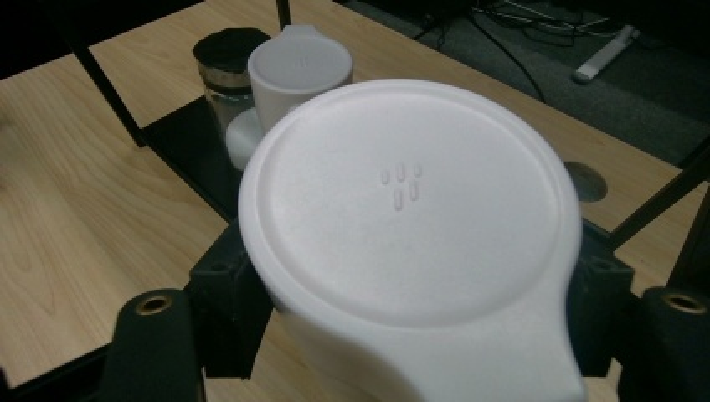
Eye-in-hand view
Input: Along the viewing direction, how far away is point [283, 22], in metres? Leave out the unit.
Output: 0.405
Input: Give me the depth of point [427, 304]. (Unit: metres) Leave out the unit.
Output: 0.063
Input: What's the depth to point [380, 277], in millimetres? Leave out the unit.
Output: 66
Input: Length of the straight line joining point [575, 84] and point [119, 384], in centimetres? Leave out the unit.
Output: 175.6
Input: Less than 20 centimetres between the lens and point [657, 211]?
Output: no
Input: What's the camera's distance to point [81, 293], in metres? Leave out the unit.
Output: 0.269
